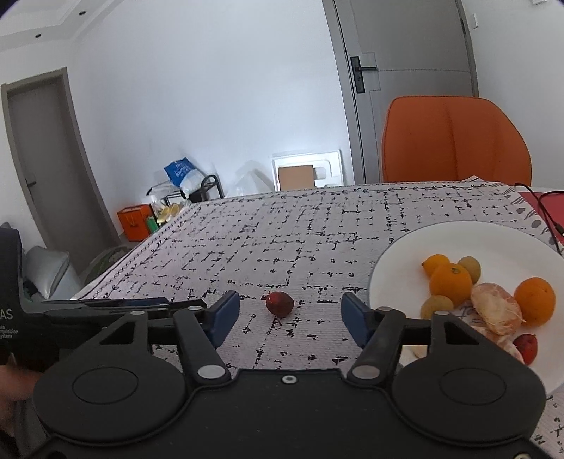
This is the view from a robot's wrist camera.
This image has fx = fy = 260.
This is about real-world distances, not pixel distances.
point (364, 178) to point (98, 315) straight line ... 170.5 centimetres.
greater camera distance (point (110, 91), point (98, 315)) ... Point (110, 91).
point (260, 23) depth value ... 128.5 centimetres.
